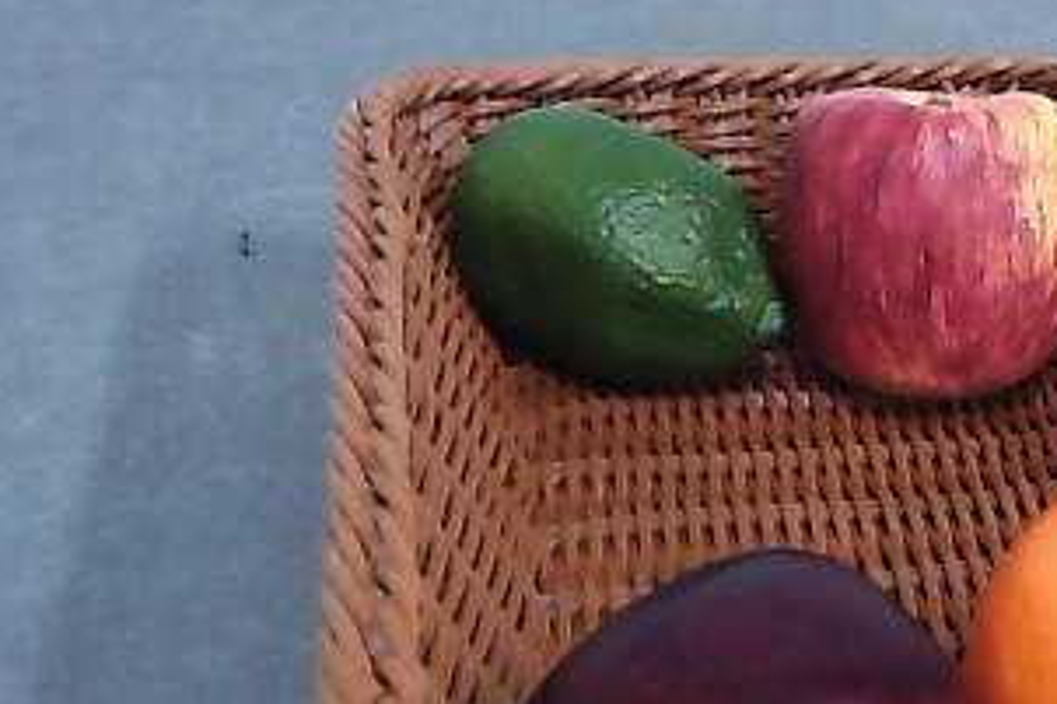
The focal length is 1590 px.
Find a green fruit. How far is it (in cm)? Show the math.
Pixel: (610, 246)
Edge pixels: (459, 177), (776, 335)
Size in pixels = sqrt((776 - 459)^2 + (335 - 177)^2) = 354 px
Physical size ≈ 8.1 cm
Depth = focal length * physical size / size in pixels = 1590 * 8.1 / 354 = 36.4 cm
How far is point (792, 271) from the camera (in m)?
0.356
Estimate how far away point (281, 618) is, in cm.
31.7
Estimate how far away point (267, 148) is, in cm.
50.8
